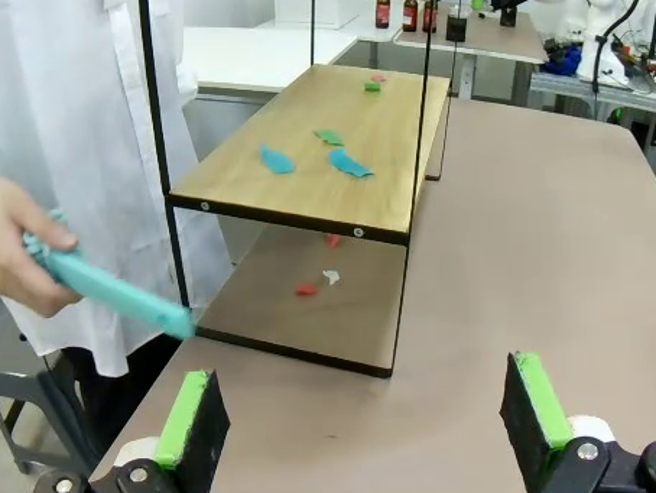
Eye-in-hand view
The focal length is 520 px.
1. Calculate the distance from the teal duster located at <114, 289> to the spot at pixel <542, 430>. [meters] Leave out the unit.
0.357
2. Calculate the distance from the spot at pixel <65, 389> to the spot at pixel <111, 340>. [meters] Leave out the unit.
0.600
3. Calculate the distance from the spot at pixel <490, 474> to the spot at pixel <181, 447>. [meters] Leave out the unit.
0.350
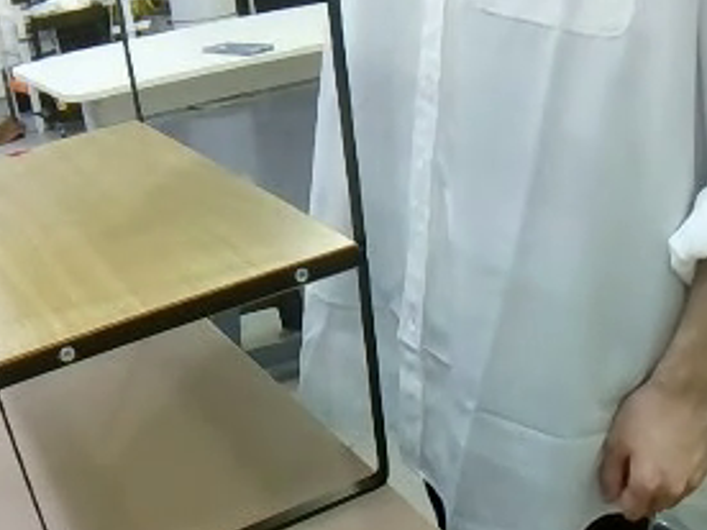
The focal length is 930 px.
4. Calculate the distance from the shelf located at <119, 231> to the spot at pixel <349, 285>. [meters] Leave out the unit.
0.297
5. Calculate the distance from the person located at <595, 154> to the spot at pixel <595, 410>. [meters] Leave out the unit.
0.204
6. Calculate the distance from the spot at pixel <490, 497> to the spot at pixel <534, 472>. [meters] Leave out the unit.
0.049
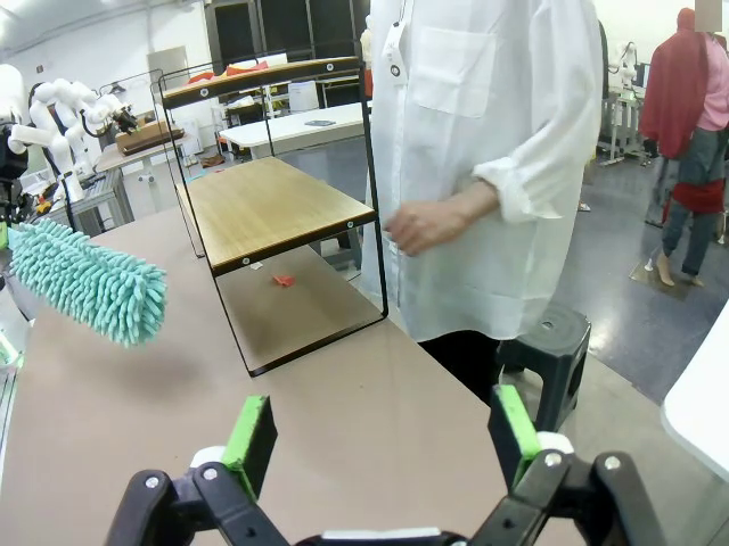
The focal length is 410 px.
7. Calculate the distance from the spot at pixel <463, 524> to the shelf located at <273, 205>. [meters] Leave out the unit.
0.448
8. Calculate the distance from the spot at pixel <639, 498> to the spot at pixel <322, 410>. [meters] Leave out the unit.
0.400
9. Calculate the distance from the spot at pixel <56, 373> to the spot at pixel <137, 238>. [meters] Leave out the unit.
0.501
